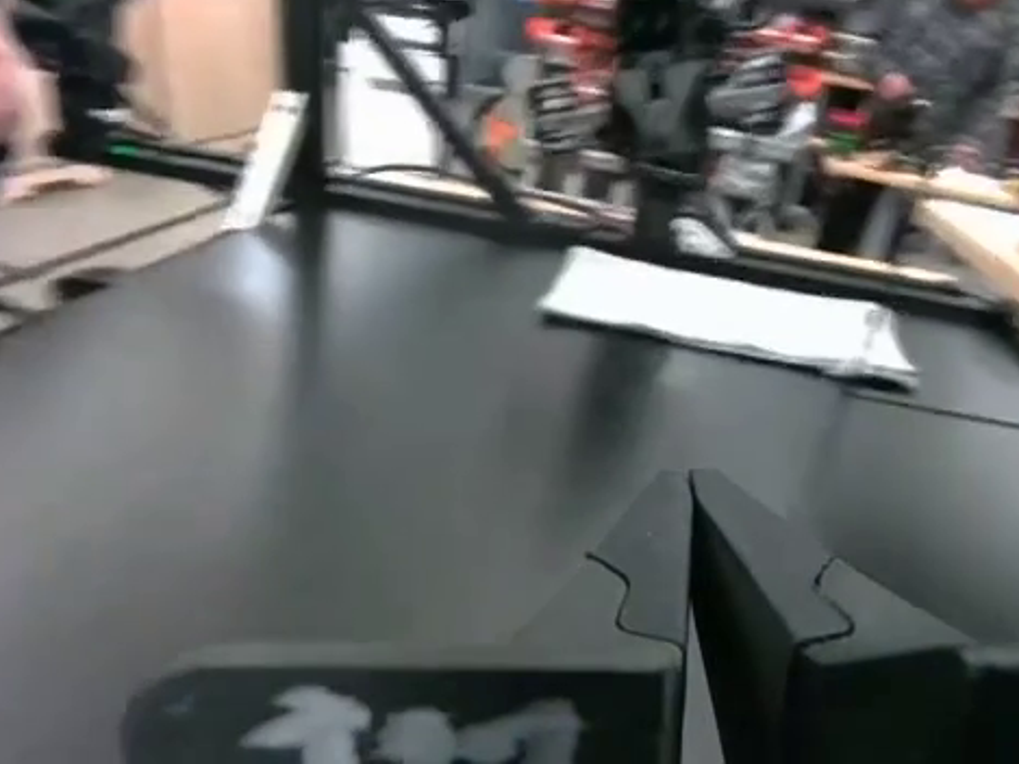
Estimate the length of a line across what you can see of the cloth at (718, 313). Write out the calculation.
Actual size: about 30.1 cm
Edges: (555, 283), (900, 348)
Size in the image = sqrt((900 - 555)^2 + (348 - 283)^2) = 351 px
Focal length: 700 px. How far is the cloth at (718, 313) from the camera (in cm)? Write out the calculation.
Depth = focal length * actual size / size in the image = 700 * 30.1 / 351 = 60.0 cm
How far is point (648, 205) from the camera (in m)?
0.706
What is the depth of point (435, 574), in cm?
30.2
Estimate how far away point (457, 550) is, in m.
0.317
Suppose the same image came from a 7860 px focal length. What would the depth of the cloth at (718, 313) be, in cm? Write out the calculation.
Depth = focal length * actual size / size in the image = 7860 * 30.1 / 351 = 674.0 cm
